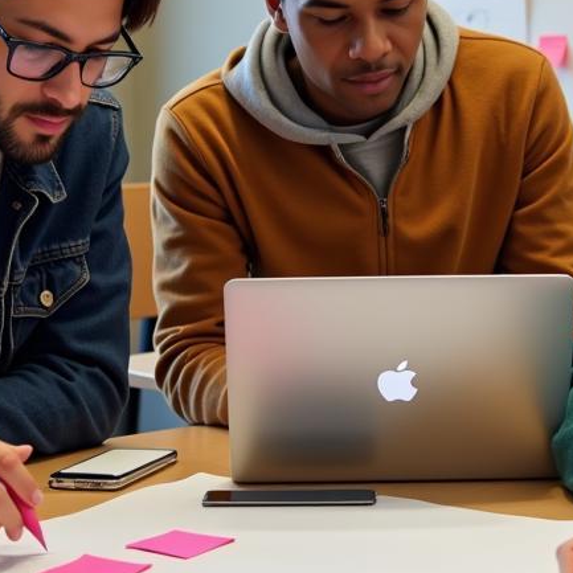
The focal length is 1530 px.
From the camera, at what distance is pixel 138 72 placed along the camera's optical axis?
4379mm

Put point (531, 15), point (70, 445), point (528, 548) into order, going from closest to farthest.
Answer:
1. point (528, 548)
2. point (70, 445)
3. point (531, 15)

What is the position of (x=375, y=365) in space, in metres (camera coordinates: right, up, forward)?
(0.09, -0.08, 1.47)

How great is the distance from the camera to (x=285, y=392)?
1.48 meters

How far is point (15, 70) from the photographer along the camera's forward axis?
1.63m

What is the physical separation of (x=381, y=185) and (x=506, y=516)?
785 millimetres

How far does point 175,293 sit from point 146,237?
3.18 ft

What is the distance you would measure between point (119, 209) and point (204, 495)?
0.50 meters

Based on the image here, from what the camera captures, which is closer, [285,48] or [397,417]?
[397,417]

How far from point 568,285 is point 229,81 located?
2.54 ft

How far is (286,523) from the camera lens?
138 cm

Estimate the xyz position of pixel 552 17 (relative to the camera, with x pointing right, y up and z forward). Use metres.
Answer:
(0.61, 0.62, 3.46)

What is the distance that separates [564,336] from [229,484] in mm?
360

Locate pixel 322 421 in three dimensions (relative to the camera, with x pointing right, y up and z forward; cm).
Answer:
(4, -13, 150)

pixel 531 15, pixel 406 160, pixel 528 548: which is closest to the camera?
pixel 528 548

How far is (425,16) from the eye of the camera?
2.05 metres

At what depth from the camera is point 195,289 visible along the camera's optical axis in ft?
6.58

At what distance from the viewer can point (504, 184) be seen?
209 centimetres

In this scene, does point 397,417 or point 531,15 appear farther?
point 531,15

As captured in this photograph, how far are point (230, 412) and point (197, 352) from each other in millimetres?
448

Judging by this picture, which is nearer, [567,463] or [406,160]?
[567,463]

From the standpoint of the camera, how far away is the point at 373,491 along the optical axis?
146 centimetres

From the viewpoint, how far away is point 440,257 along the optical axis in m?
2.08
